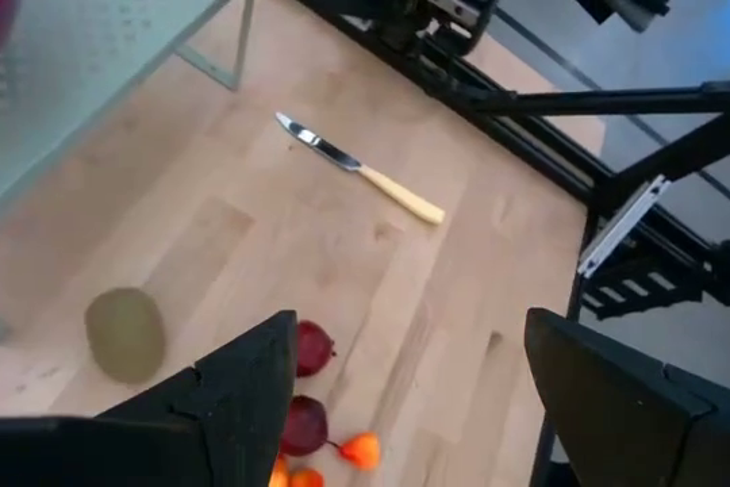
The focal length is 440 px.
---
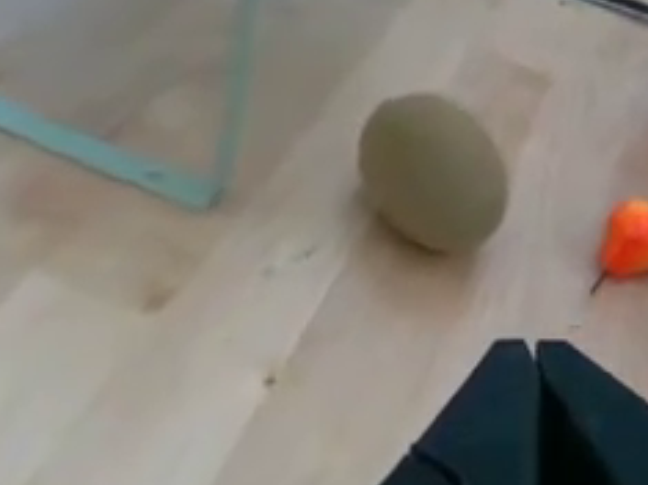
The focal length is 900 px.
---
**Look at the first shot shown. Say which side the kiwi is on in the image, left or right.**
left

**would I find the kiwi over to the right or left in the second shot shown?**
right

